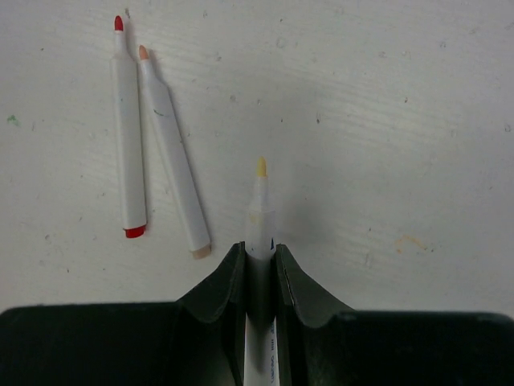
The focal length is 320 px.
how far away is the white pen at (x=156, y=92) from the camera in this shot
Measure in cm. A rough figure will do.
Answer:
15cm.
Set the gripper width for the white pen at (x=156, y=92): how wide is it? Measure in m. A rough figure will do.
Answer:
0.01m.
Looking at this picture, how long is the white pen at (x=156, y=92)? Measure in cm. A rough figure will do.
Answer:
11cm.
